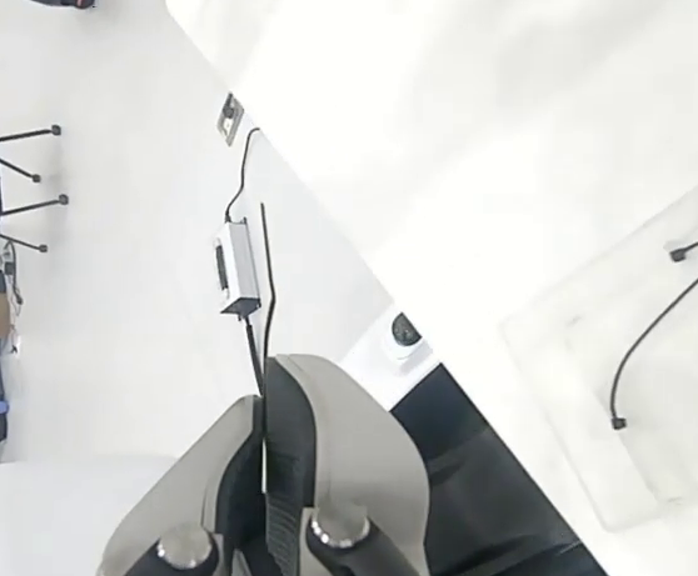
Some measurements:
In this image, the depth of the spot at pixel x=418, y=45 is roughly 36.0 centimetres.
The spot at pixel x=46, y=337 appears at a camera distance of 332.2 centimetres.
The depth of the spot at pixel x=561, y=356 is 27.7 centimetres.
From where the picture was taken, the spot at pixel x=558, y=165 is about 29.0 centimetres away.
